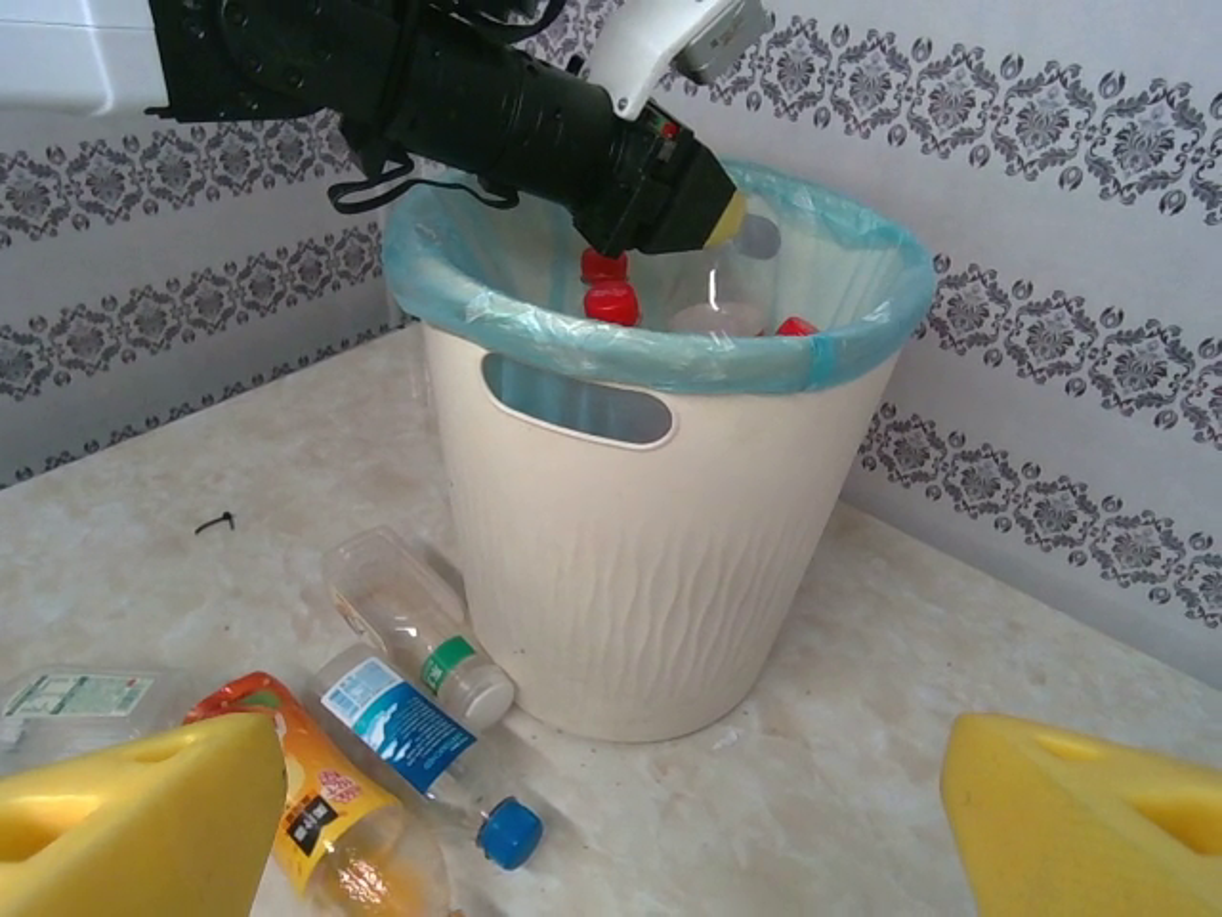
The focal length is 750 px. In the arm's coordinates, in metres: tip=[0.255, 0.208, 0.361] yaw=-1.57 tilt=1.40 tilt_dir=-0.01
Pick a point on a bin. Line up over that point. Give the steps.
Bin: at (650, 575)
Where the gripper would land: below the image
Error right in the image ≈ 0.031 m
Error up in the image ≈ 0.216 m
Image right, in the arm's axes = (cos(yaw), sin(yaw)) = (cos(-1.57), sin(-1.57)) = (0.001, -1.000)
Image up, in the arm's axes = (-sin(yaw), cos(yaw)) = (1.000, 0.001)
Move = error right × image right + error up × image up = 0.031 × (0.001, -1.000) + 0.216 × (1.000, 0.001) = (0.216, -0.031) m
Target = tip + move = (0.255, 0.208) + (0.216, -0.031) = (0.471, 0.177) m
Length of the move = √(0.216² + (-0.031)²) = 0.218 m
Lined up to begin with (within 0.02 m)? 0.218 ≥ 0.02, so no
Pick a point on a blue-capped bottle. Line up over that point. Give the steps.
Blue-capped bottle: at (411, 747)
Where the gripper would land: below the image
Error right in the image ≈ -0.090 m
Error up in the image ≈ 0.186 m
Image right, in the arm's axes = (cos(yaw), sin(yaw)) = (cos(-1.57), sin(-1.57)) = (0.001, -1.000)
Image up, in the arm's axes = (-sin(yaw), cos(yaw)) = (1.000, 0.001)
Move = error right × image right + error up × image up = -0.090 × (0.001, -1.000) + 0.186 × (1.000, 0.001) = (0.186, 0.090) m
Target = tip + move = (0.255, 0.208) + (0.186, 0.090) = (0.441, 0.298) m
Length of the move = √(0.186² + 0.090²) = 0.207 m
Lined up to begin with (within 0.02 m)? 0.207 ≥ 0.02, so no
